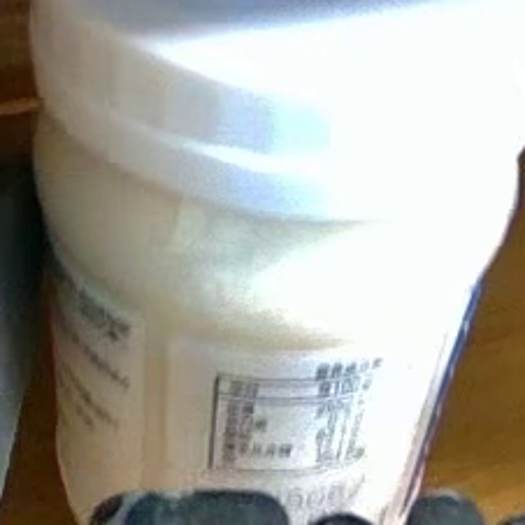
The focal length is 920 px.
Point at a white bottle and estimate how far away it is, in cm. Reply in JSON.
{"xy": [291, 42], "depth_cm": 7.7}
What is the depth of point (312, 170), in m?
0.078
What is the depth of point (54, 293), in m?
0.100
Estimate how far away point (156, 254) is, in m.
0.084
